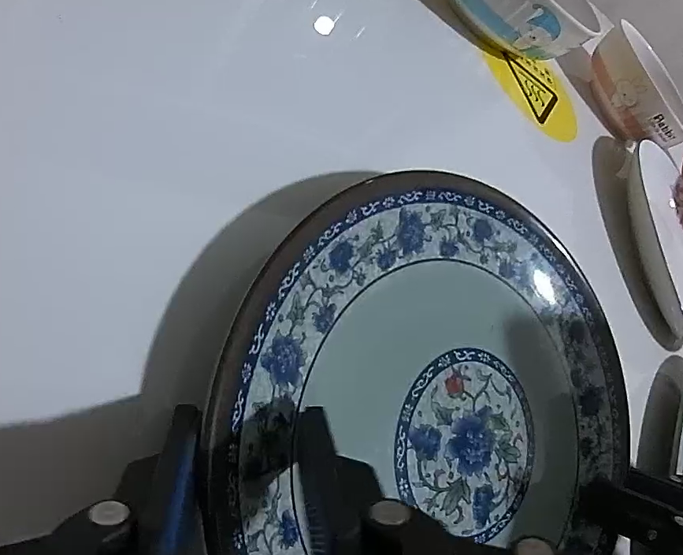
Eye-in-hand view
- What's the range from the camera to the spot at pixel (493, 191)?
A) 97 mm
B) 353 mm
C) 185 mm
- C
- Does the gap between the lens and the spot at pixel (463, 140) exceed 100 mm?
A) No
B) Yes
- B
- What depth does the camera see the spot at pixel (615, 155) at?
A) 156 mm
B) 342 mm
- B
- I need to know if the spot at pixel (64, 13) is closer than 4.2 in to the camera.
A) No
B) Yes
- A
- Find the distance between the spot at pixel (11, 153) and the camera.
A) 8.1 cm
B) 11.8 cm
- B
